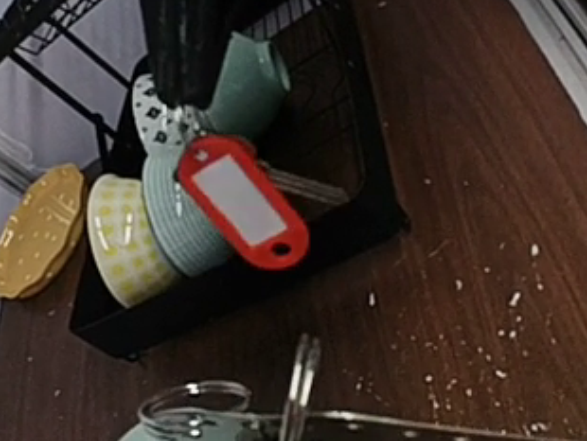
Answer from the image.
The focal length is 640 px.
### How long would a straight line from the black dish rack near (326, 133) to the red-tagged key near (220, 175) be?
distance from the black dish rack near (326, 133) to the red-tagged key near (220, 175) is roughly 0.381 metres

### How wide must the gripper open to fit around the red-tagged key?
The red-tagged key is approximately 0.019 metres in width.

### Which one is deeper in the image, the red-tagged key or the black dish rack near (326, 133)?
Between the black dish rack near (326, 133) and the red-tagged key, the more distant from the lens is the black dish rack.

